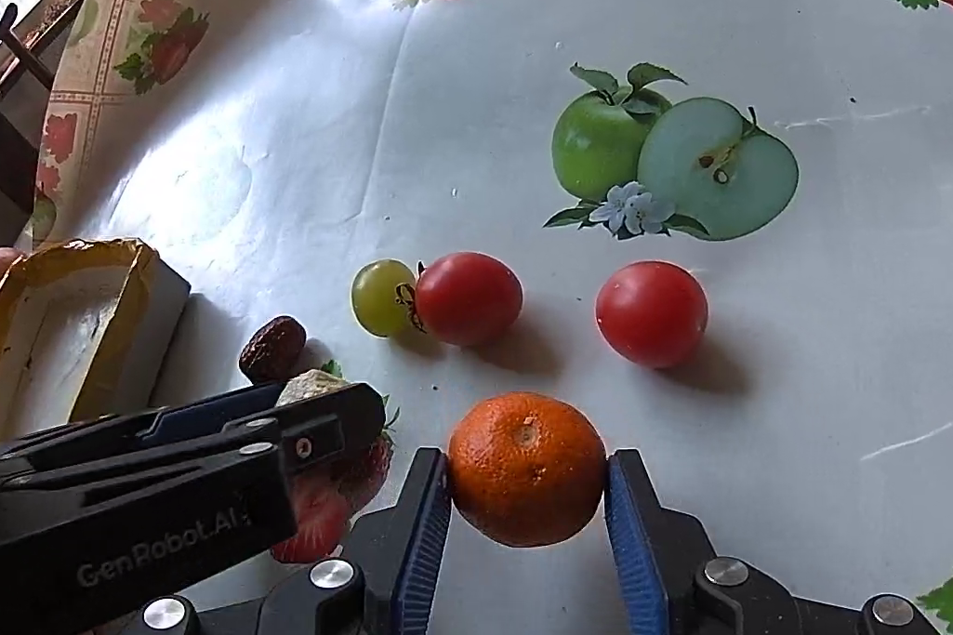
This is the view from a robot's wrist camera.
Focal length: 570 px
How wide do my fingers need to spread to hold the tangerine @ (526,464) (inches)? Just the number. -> 1.3
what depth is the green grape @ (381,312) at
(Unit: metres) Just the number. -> 0.191
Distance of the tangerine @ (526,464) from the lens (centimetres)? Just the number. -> 11.3
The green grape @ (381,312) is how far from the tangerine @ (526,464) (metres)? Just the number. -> 0.097
